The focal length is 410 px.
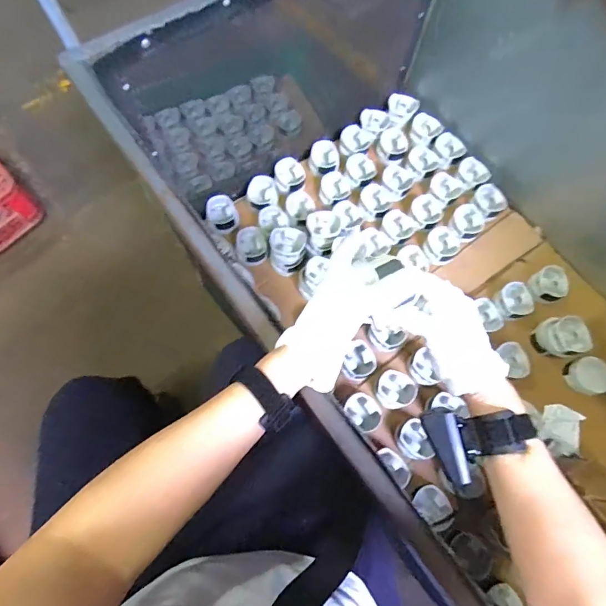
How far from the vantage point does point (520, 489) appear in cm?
34.3

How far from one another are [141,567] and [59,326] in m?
1.048

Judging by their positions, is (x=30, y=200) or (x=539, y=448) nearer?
(x=539, y=448)

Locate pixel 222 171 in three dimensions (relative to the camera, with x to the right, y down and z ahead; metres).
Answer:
(-0.248, -0.405, 1.247)

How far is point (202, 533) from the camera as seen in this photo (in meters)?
0.449

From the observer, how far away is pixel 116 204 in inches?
56.24

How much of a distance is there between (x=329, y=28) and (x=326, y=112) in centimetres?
37.0

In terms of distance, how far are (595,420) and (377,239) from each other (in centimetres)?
59.9

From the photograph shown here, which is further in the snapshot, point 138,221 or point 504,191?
point 138,221

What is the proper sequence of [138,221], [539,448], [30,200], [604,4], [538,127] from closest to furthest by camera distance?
[539,448] < [604,4] < [538,127] < [30,200] < [138,221]

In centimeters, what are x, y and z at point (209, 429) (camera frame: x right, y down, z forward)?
(-7.6, 10.2, 32.8)

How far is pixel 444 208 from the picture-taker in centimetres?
96.8

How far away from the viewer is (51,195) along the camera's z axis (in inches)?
47.93

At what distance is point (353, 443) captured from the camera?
39.0 cm

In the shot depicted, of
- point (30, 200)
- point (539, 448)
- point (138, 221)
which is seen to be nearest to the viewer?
point (539, 448)

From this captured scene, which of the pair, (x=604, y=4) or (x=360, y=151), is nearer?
(x=604, y=4)

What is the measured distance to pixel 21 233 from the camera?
1.202 meters

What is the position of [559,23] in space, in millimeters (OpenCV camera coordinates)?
(467, -510, 739)

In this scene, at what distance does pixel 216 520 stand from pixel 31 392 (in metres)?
0.885

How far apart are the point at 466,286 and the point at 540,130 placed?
0.372 metres

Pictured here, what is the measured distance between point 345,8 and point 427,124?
667mm

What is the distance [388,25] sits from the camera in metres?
1.425

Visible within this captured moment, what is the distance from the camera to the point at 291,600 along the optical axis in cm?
33.8
